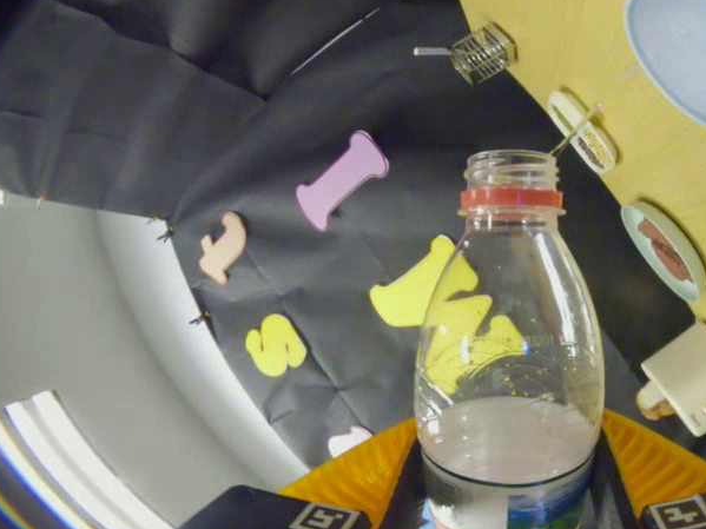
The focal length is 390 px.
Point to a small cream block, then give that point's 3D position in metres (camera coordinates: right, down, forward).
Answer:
(701, 374), at (0.472, 0.192, 0.358)

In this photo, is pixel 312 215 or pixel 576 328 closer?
pixel 576 328

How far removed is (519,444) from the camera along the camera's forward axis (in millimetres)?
85

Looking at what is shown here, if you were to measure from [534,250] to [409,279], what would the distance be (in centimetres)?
85.5

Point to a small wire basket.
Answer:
(482, 53)

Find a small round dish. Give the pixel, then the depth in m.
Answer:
[666, 249], 0.415 m

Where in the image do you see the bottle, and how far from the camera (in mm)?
[508,377], 88 mm

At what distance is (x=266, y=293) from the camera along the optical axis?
48.19 inches

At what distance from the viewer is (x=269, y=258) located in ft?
3.911

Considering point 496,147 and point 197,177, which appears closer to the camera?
point 496,147

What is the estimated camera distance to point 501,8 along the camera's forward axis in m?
0.386

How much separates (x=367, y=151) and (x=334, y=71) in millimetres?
331

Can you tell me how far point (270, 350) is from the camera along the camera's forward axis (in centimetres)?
125.5

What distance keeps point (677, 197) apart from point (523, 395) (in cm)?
42.9

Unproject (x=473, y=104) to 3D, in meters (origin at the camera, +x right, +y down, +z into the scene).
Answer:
(0.255, -0.440, 0.814)

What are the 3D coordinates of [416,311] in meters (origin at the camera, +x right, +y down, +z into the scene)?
(0.154, 0.133, 0.942)

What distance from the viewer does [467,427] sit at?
0.303 feet

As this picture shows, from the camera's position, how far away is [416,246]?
0.922m

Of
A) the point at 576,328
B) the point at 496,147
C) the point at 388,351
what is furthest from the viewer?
the point at 388,351

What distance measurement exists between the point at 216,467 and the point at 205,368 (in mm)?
636

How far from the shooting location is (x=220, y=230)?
51.52 inches
